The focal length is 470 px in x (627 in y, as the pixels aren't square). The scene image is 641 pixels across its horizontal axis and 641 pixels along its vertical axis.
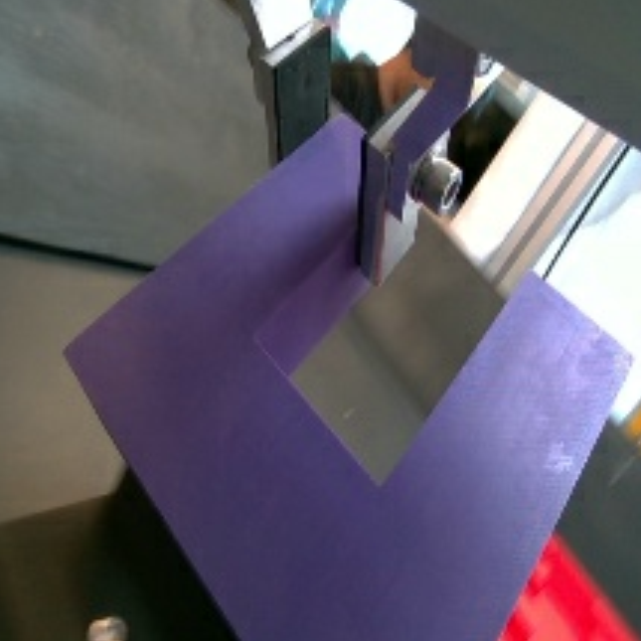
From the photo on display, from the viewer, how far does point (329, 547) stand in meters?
0.09

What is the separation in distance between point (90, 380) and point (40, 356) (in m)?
0.16

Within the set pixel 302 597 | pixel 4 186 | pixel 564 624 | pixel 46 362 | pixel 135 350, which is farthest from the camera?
pixel 564 624

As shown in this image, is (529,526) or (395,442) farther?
(395,442)

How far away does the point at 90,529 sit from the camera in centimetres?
19.5

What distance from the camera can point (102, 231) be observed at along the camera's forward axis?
1.061 ft

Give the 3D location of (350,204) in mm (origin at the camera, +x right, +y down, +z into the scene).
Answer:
(9, -25, 134)

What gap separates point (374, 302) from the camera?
0.60 meters

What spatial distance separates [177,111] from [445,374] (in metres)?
0.37

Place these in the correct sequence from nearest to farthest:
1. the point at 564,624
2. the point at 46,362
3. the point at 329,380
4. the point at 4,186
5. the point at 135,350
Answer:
the point at 135,350, the point at 46,362, the point at 4,186, the point at 564,624, the point at 329,380

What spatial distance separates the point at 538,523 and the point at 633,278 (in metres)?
0.59

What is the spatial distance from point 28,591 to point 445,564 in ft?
0.50

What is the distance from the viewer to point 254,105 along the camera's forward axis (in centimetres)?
48.3

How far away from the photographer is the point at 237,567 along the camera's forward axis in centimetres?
9.1

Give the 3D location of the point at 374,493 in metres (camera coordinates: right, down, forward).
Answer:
(0.011, 0.027, 0.097)

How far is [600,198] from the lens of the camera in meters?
0.59

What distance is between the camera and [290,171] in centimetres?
13.7

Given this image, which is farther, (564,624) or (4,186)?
(564,624)

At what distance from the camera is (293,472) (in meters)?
0.10

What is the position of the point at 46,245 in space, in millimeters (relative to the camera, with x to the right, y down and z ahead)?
(-175, -36, 291)

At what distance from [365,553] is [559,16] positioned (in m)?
0.07

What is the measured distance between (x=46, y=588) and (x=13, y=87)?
0.23 metres

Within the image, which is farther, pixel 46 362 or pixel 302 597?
pixel 46 362
